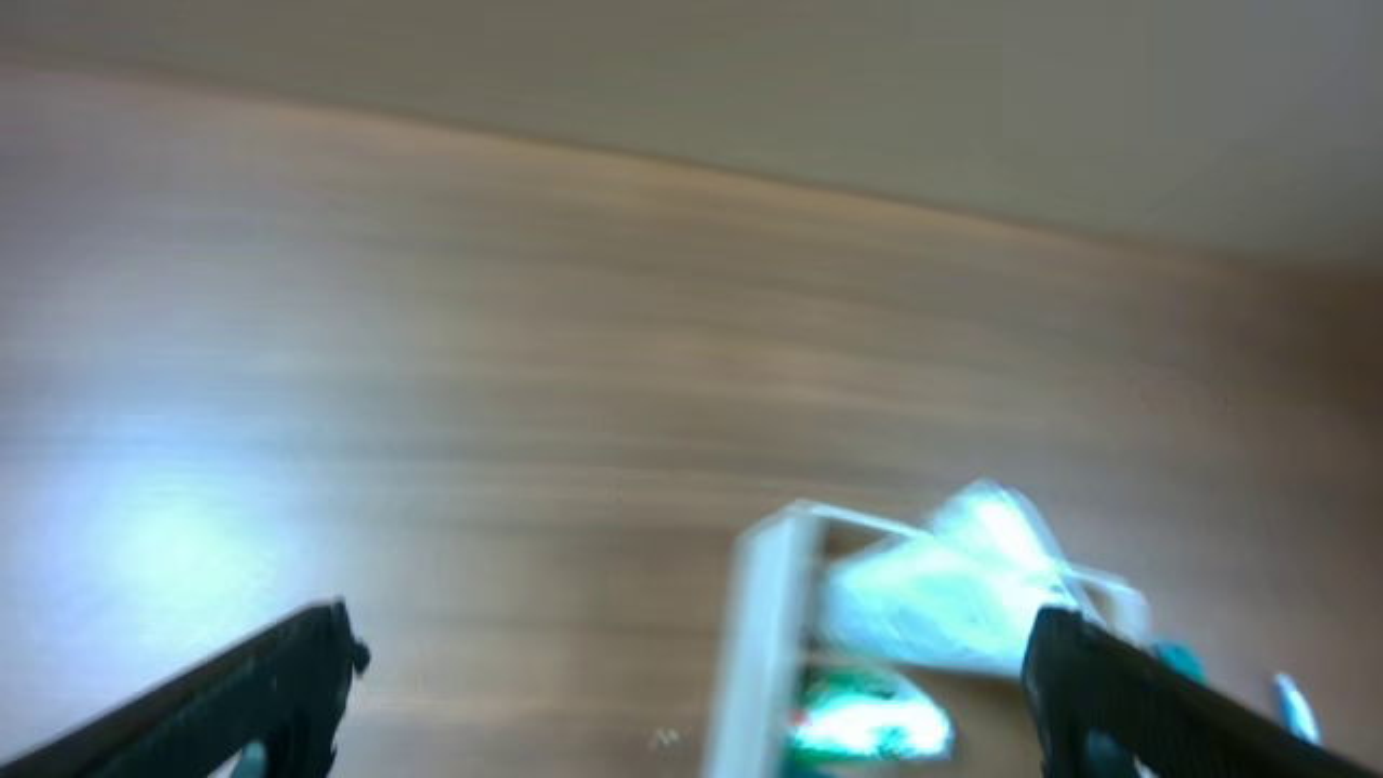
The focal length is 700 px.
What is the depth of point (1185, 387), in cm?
54.5
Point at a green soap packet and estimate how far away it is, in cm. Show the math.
Position in the image: (871, 720)
Opposite edges: (797, 716), (943, 711)
Span in the image = sqrt((943 - 797)**2 + (716 - 711)**2) = 146 px
Real span ~ 7.8 cm
Distance = focal length * real span / span in the image = 700 * 7.8 / 146 = 37.4 cm
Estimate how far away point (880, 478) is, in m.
0.470
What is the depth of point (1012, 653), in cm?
26.3
